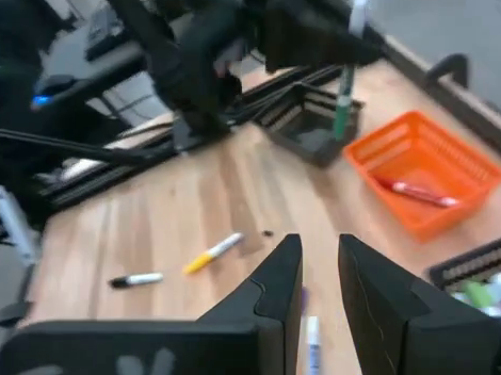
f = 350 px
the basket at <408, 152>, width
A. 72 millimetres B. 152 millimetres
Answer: B. 152 millimetres
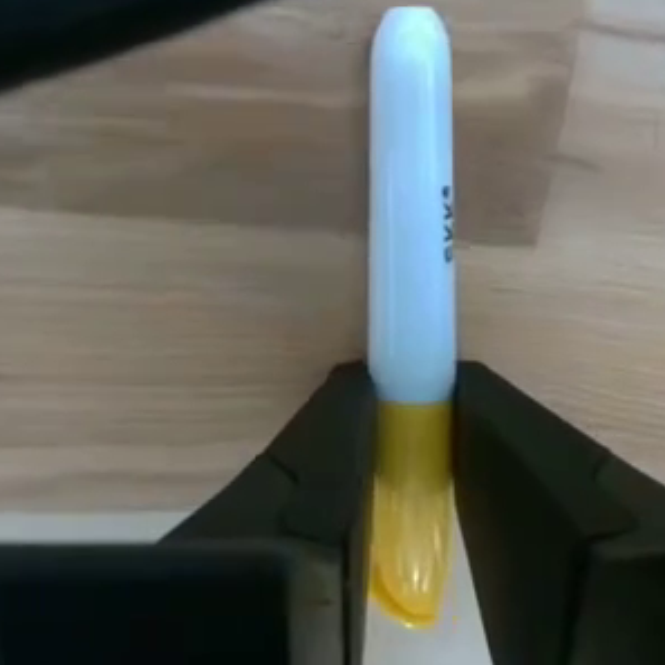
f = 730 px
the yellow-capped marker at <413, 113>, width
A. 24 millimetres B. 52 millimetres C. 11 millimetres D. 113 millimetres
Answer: C. 11 millimetres
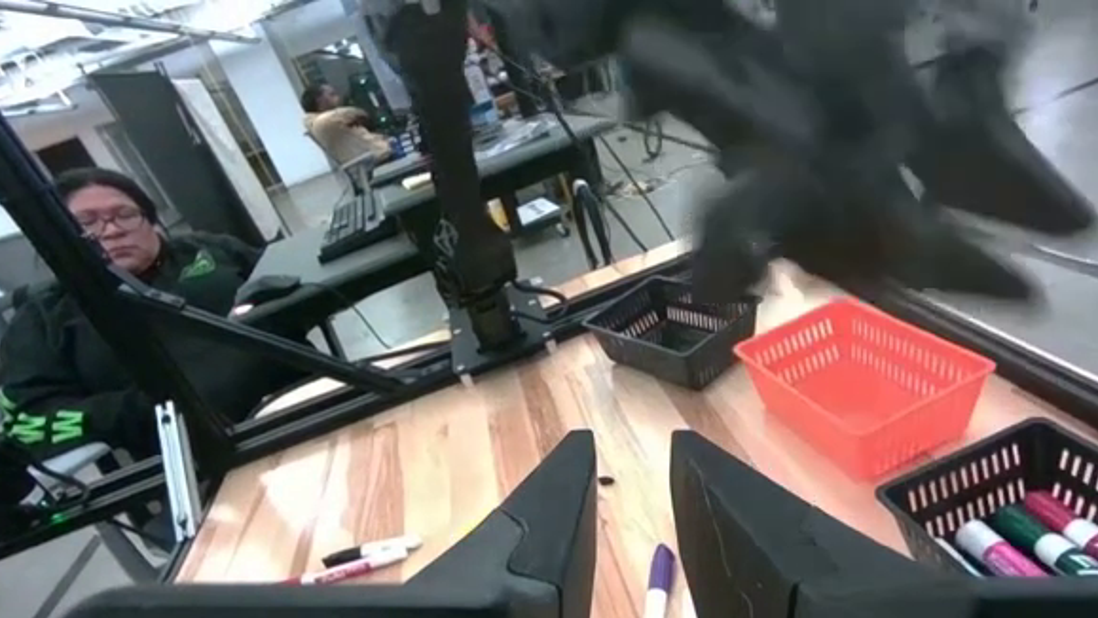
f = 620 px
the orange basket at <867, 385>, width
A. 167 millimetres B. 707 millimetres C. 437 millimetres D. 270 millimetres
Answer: A. 167 millimetres
